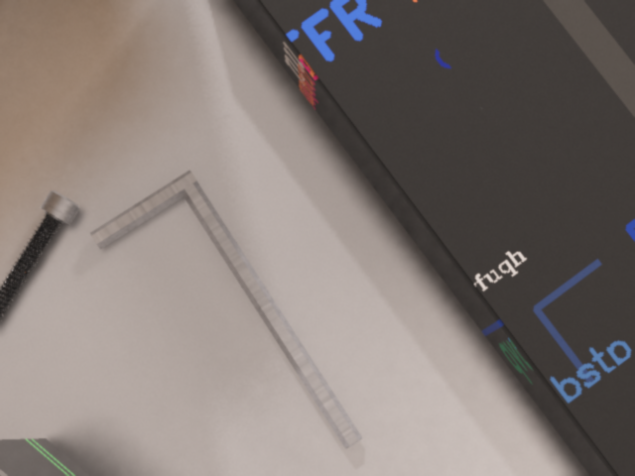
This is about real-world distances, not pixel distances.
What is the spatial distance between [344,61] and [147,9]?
70mm

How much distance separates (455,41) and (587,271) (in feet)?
0.220

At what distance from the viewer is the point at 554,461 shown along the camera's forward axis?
0.382 meters

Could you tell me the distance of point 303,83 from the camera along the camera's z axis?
0.383 meters

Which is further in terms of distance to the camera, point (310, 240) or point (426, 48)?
point (310, 240)

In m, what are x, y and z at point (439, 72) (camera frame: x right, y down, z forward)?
(0.031, -0.042, 0.360)

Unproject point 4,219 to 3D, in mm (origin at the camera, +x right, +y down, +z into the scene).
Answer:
(-86, -5, 391)

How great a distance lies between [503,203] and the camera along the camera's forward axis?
13.99 inches

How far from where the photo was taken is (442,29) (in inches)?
14.23

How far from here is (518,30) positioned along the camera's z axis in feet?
1.186

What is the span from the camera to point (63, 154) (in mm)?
393

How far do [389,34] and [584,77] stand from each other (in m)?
0.051

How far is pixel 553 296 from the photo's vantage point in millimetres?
352

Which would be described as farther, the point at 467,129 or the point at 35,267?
the point at 35,267

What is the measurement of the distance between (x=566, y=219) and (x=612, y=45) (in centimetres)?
4.7

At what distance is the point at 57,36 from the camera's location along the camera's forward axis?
398 mm
